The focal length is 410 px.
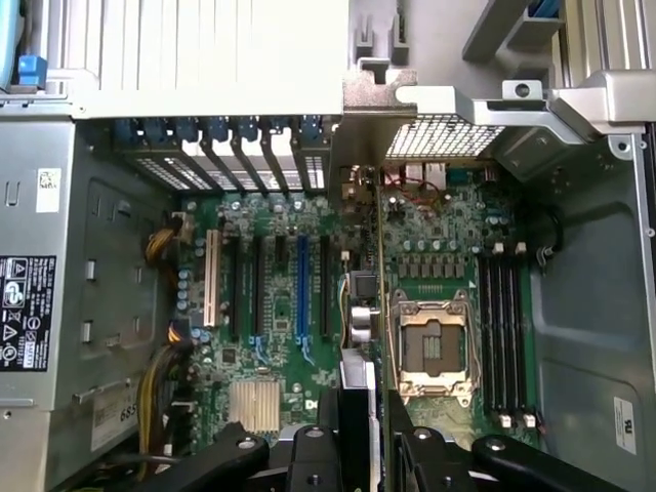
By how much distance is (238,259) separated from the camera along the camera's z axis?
0.373 metres

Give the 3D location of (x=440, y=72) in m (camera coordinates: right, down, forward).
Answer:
(0.114, -0.181, 0.405)

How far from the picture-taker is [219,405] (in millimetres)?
357

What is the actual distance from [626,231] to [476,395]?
0.622 ft

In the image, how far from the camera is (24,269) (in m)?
0.226

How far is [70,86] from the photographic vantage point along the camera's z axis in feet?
0.882

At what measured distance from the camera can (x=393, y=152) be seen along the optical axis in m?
0.333

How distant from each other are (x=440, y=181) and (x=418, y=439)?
10.99 inches

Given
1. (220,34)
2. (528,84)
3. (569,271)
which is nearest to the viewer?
(528,84)

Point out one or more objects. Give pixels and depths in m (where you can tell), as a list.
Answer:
- gpu (362,319)
- motherboard (278,297): 0.369 m
- CPU socket (431,344): 0.360 m

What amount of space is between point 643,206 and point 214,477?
9.94 inches

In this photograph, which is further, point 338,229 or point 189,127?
point 338,229

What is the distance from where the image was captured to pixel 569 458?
0.305 metres

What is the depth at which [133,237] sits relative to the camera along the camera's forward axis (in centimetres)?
30.9

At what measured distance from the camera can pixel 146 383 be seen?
0.279m

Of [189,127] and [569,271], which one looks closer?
[189,127]

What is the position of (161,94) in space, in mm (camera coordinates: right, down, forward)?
(-97, -91, 234)

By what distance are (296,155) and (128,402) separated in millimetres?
223
